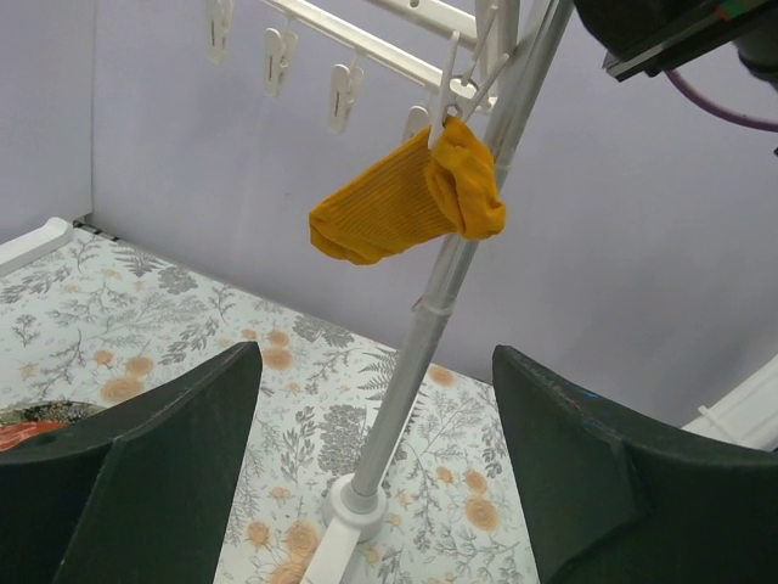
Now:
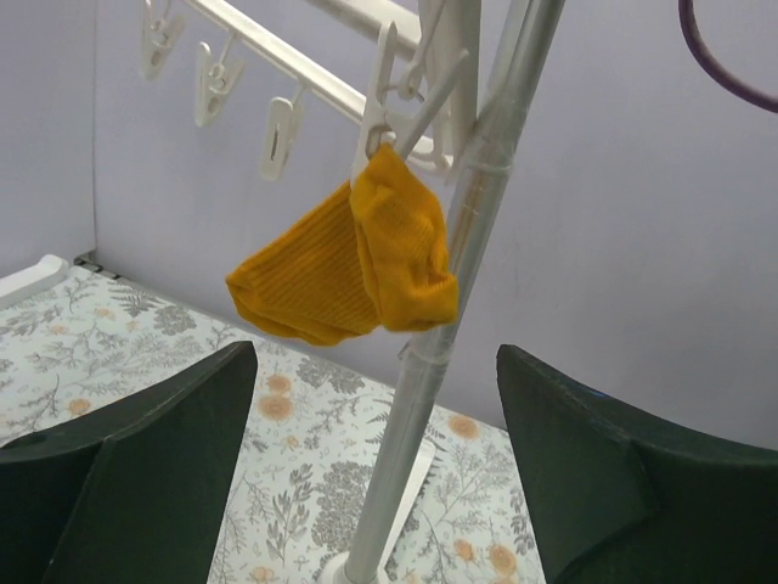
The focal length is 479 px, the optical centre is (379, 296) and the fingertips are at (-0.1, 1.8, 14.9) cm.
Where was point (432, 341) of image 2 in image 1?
[440, 296]
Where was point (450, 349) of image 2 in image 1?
[453, 303]
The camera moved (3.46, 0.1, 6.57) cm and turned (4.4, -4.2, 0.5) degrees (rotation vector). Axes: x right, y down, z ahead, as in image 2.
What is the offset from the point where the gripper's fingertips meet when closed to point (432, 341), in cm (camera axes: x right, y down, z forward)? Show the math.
Same point in image 1: (440, 296)
Lens distortion: small
Corrected for the turn = (440, 296) rotated by (-4.4, 4.2, -0.5) degrees = (476, 332)
Disparity in x = 476 - 432 = 44 px
Pixels from centre = 476 - 379 = 97 px
Depth = (focal length · move right - pixels from centre · move ahead) / disparity = (479 · 3.46 - 97 · 6.57) / 44 = (1657.34 - 637.29) / 44 = 1020.05 / 44 = 23.2 cm
Right of the camera = (x - centre x) · depth / focal length = (432 - 379) · 23.2 / 479 = 2.6 cm
Down from the camera = (y - centre y) · depth / focal length = (341 - 296) · 23.2 / 479 = 2.2 cm
Offset = (right, down, depth) - fingertips = (2.6, 2.2, 23.2) - (-0.1, 1.8, 14.9) = (2.7, 0.4, 8.3) cm
Would the fingertips close on that exact spot? no
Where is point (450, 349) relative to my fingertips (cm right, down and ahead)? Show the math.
Same point in image 1: (453, 303)
Lens distortion: small
Corrected for the turn = (453, 303) rotated by (-4.4, 4.2, -0.5) degrees = (490, 339)
Disparity in x = 490 - 450 = 40 px
Pixels from centre = 490 - 379 = 111 px
Depth = (focal length · move right - pixels from centre · move ahead) / disparity = (479 · 3.46 - 111 · 6.57) / 40 = (1657.34 - 729.27) / 40 = 928.07 / 40 = 23.2 cm
Right of the camera = (x - centre x) · depth / focal length = (450 - 379) · 23.2 / 479 = 3.4 cm
Down from the camera = (y - centre y) · depth / focal length = (349 - 296) · 23.2 / 479 = 2.6 cm
Offset = (right, down, depth) - fingertips = (3.4, 2.6, 23.2) - (-0.1, 1.8, 14.9) = (3.5, 0.8, 8.3) cm
Would the fingertips close on that exact spot? no
